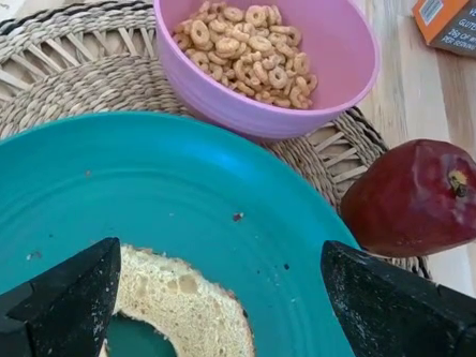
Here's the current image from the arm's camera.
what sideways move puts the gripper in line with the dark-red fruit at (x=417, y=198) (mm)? Right 107 millimeters
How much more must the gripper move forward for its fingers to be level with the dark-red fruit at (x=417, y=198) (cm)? Approx. 7.2 centimeters
